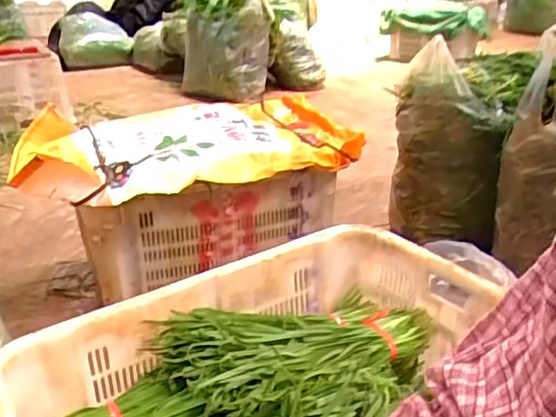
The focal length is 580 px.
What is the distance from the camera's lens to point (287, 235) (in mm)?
1430

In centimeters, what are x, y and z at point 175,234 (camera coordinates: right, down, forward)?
(-22.8, 5.7, 128.9)

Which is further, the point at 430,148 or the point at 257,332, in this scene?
the point at 430,148

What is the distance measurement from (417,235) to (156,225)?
29.38 inches

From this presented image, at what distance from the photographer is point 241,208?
1325 millimetres

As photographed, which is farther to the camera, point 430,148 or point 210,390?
point 430,148

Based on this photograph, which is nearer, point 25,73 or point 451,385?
point 451,385

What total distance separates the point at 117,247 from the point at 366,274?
1.817 feet

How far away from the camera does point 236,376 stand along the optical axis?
2.508ft

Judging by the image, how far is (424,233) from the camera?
5.263 ft

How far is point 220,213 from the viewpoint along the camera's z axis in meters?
1.31

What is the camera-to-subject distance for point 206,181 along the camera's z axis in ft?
4.00

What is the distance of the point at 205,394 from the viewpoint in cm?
76.1

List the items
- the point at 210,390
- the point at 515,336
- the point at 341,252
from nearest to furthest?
1. the point at 515,336
2. the point at 210,390
3. the point at 341,252

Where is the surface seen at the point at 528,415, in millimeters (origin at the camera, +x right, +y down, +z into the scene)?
(127, 105, 296)

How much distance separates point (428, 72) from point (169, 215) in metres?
0.77

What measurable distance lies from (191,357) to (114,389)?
0.13 m

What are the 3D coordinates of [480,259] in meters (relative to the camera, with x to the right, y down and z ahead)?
(0.408, 0.103, 1.171)

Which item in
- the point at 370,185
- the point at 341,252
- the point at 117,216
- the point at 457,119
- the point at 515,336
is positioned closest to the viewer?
the point at 515,336

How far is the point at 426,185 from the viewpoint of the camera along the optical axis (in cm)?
154.1

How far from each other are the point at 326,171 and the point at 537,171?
17.61 inches

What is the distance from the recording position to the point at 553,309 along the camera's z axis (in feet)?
0.94

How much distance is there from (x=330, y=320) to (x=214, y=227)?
44.1 centimetres
